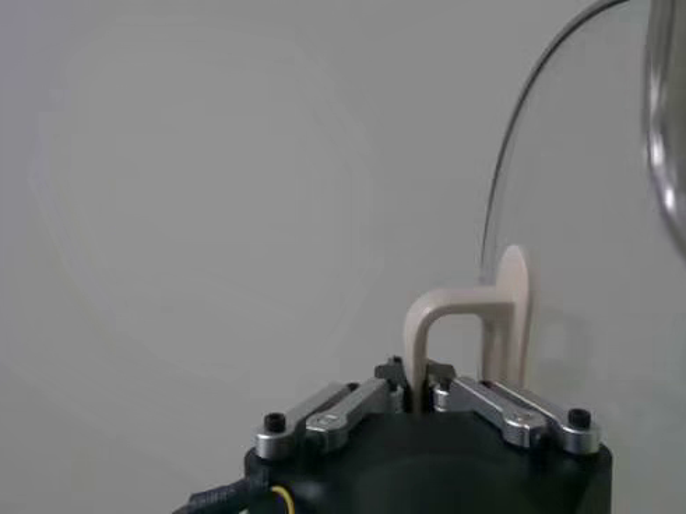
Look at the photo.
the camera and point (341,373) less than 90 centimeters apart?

yes

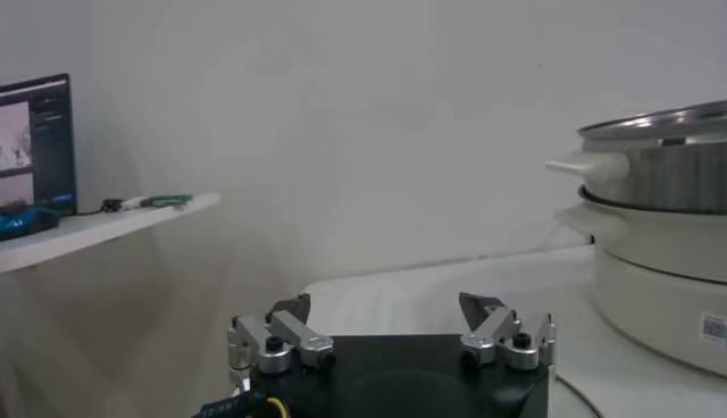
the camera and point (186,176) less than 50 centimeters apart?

no

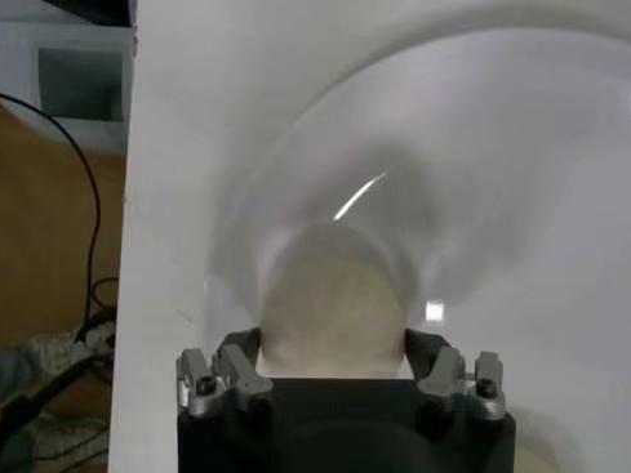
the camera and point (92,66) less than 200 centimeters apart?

yes

